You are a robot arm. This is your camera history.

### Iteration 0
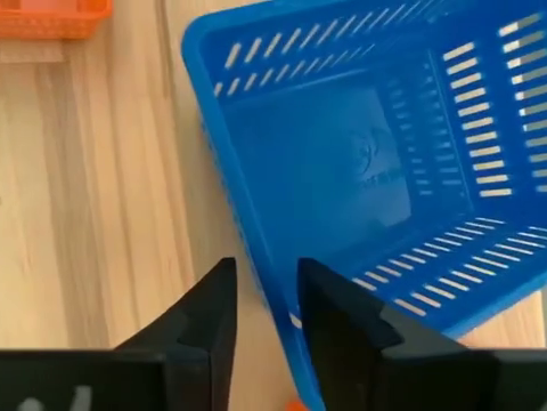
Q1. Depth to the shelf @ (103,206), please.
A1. About 272 millimeters.

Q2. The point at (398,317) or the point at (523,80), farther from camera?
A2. The point at (523,80) is deeper.

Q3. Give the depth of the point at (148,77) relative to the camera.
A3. It's 286 millimeters away.


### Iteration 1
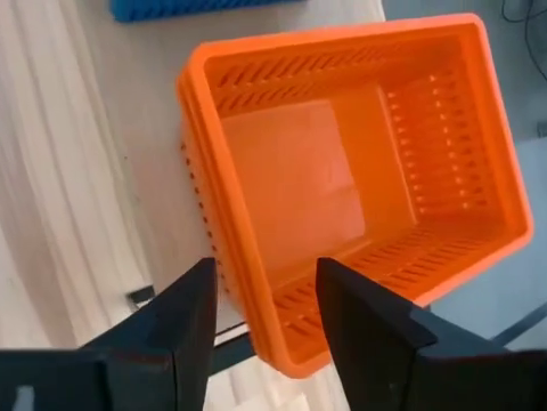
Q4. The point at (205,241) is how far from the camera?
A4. 186 millimeters or so.

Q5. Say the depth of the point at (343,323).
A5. Close to 88 millimeters.

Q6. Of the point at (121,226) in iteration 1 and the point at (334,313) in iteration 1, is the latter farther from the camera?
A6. No.

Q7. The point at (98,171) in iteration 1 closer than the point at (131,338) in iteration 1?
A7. No.

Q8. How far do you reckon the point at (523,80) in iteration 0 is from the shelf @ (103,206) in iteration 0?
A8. Just about 309 millimeters.

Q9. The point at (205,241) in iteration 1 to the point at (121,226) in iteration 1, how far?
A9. Looks like 156 millimeters.

